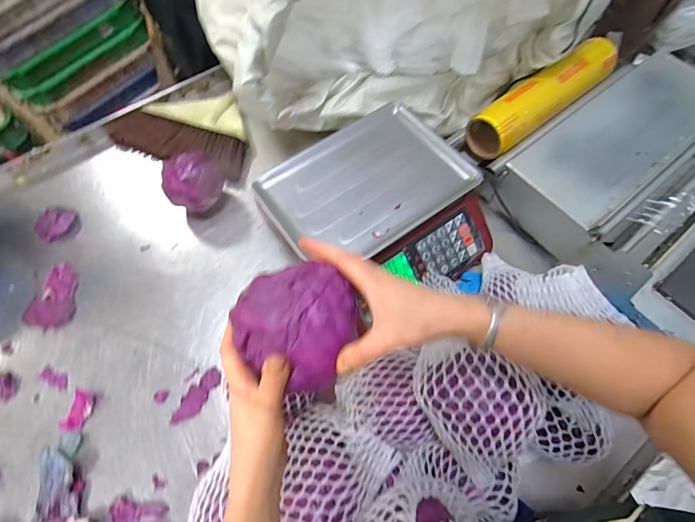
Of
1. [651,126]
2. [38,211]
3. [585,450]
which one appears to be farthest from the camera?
[38,211]

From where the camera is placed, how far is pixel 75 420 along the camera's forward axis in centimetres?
53.4

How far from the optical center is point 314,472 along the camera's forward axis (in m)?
0.383

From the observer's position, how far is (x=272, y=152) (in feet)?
2.545

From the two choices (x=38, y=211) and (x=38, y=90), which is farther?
(x=38, y=90)

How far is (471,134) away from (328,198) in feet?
1.144

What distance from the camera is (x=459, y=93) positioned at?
744 mm

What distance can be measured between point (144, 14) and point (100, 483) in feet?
4.974

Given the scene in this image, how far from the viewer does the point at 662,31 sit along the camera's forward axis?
0.768 meters

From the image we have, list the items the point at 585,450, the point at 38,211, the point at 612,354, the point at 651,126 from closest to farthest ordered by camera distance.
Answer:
the point at 612,354
the point at 585,450
the point at 651,126
the point at 38,211

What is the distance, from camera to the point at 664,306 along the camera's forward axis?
554 mm

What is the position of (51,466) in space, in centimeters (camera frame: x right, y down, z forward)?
(-43.7, 30.2, 50.3)

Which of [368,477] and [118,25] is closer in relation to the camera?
[368,477]

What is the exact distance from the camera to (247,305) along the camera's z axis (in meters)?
0.290

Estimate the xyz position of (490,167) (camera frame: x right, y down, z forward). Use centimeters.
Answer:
(27.3, -17.8, 65.0)

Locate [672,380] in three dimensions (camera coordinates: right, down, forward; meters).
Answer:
(0.263, 0.097, 0.276)

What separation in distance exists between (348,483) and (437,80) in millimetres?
758

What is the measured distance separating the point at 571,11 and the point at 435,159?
320 millimetres

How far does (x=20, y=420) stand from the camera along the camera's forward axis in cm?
54.2

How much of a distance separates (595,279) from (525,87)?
384 mm

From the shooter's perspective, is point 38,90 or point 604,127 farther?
point 38,90

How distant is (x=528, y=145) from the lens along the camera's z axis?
0.630 meters

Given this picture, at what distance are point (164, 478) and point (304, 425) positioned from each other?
0.806 feet
